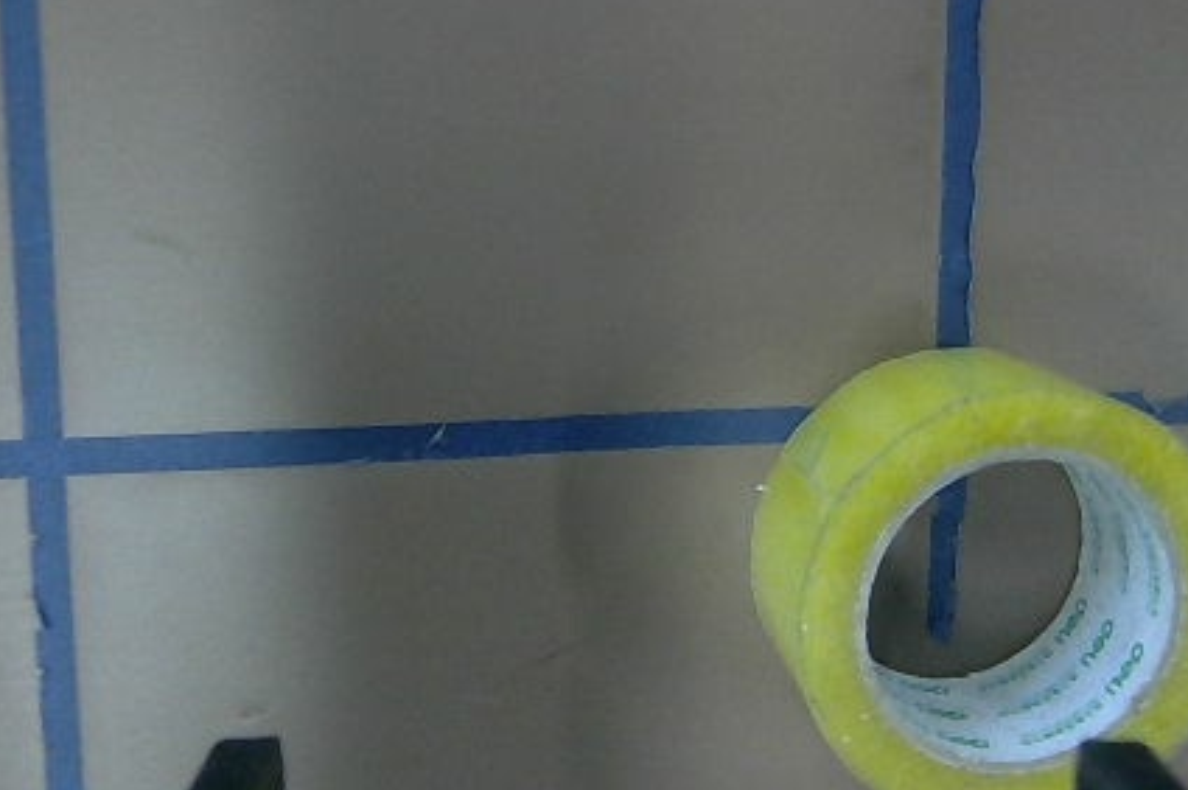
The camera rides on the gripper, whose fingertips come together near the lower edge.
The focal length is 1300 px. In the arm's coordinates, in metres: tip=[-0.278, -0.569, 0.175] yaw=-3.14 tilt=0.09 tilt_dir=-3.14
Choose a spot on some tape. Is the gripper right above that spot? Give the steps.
Tape: at (973, 749)
Going straight down, the gripper lands at: (557, 441)
Gap right in the picture ~ 0.101 m
Gap up in the picture ~ -0.074 m
Picture right, in the arm's axes = (cos(yaw), sin(yaw)) = (cos(-3.14), sin(-3.14)) = (-1.000, -0.002)
Picture up, in the arm's axes = (-sin(yaw), cos(yaw)) = (0.002, -1.000)
Move = gap right * picture right + gap up * picture up = 0.101 * (-1.000, -0.002) + (-0.074) * (0.002, -1.000) = (-0.101, 0.074) m
New position = tip + move = (-0.278, -0.569) + (-0.101, 0.074) = (-0.379, -0.495) m
Distance to move = sqrt((-0.101)**2 + 0.074**2) = 0.125 m
Lined up (within 0.02 m)? 0.125 >= 0.02, so no
